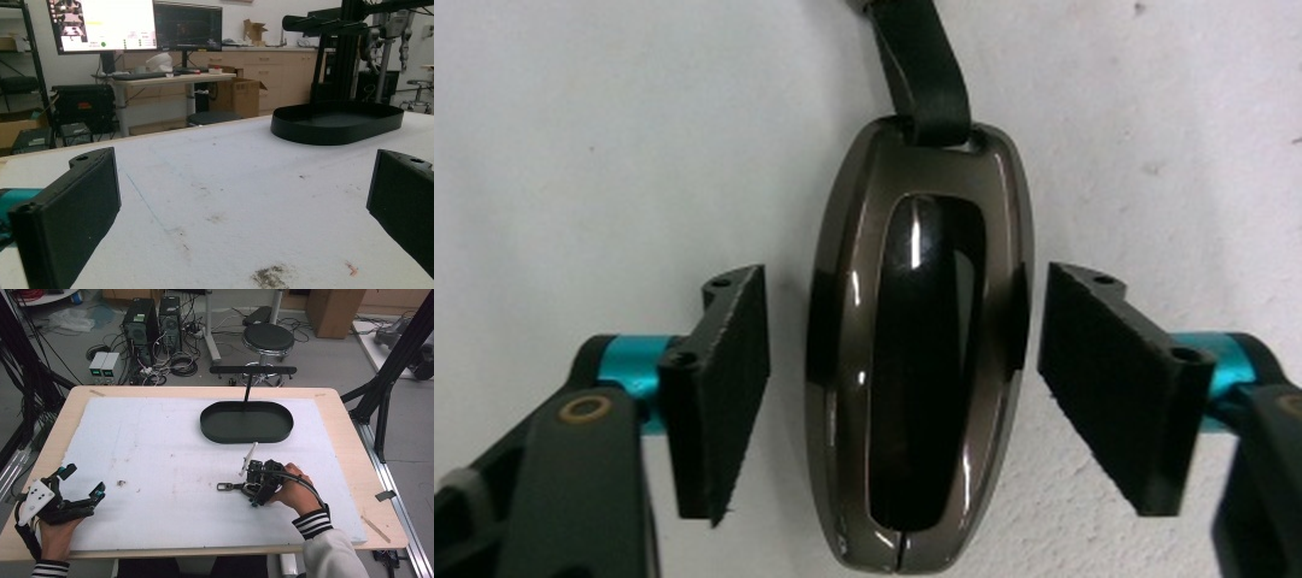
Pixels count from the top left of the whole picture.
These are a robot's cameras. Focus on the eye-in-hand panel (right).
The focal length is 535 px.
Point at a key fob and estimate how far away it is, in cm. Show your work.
Pixel: (915, 346)
Edges: (809, 337), (1020, 356)
Size in pixels = √((1020 − 809)² + (356 − 337)²) = 212 px
Physical size ≈ 3.7 cm
Depth = focal length × physical size / size in pixels = 535 × 3.7 / 212 = 9.3 cm
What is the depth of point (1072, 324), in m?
0.086
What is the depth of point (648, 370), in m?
0.071
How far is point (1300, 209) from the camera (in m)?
0.115
